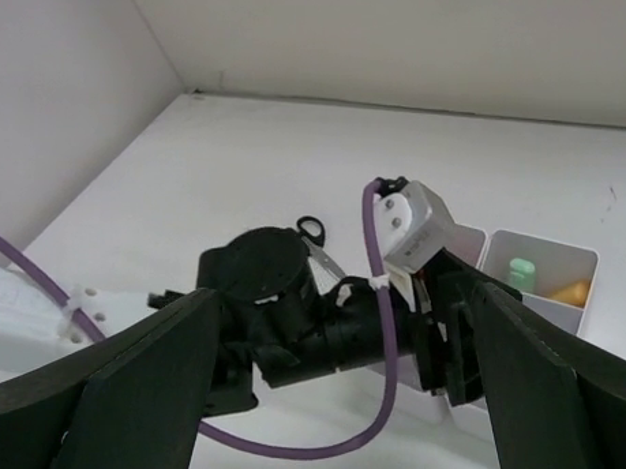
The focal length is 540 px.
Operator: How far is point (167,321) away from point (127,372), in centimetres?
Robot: approximately 2.3 cm
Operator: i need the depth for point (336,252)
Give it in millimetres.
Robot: approximately 706 mm
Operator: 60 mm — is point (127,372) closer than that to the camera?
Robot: no
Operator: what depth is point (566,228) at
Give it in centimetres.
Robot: approximately 62.1 cm
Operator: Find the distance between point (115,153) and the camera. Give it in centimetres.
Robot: approximately 106.2 cm
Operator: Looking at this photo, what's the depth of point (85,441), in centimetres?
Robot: approximately 8.2 cm
